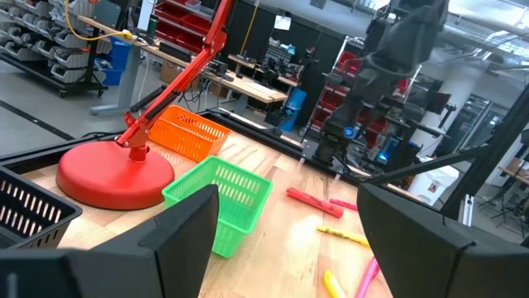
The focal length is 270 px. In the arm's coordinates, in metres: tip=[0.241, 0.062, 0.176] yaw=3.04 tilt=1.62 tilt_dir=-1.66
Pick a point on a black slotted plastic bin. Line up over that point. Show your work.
Black slotted plastic bin: pixel (37, 213)
Where the gripper would land: below the image
Offset right in the image ≈ -0.179 m
Offset up in the image ≈ 0.121 m
Image right, in the arm's axes = (cos(yaw), sin(yaw)) = (cos(3.04), sin(3.04)) = (-0.995, 0.101)
Image up, in the arm's axes = (-sin(yaw), cos(yaw)) = (-0.101, -0.995)
Move = offset right * image right + offset up * image up = -0.179 * (-0.995, 0.101) + 0.121 * (-0.101, -0.995) = (0.166, -0.138) m
Target = tip + move = (0.241, 0.062) + (0.166, -0.138) = (0.407, -0.076) m
Distance to move = sqrt(0.166^2 + (-0.138)^2) = 0.216 m
Lined up to begin with (within 0.02 m)? 0.216 >= 0.02, so no
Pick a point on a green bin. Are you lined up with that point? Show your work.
Green bin: pixel (245, 189)
Where the gripper would land: below the image
Offset right in the image ≈ 0.009 m
Offset up in the image ≈ 0.304 m
Image right, in the arm's axes = (cos(yaw), sin(yaw)) = (cos(3.04), sin(3.04)) = (-0.995, 0.101)
Image up, in the arm's axes = (-sin(yaw), cos(yaw)) = (-0.101, -0.995)
Move = offset right * image right + offset up * image up = 0.009 * (-0.995, 0.101) + 0.304 * (-0.101, -0.995) = (-0.040, -0.302) m
Target = tip + move = (0.241, 0.062) + (-0.040, -0.302) = (0.201, -0.240) m
Distance to move = sqrt((-0.040)^2 + (-0.302)^2) = 0.305 m
Lined up (within 0.02 m)? 0.305 >= 0.02, so no
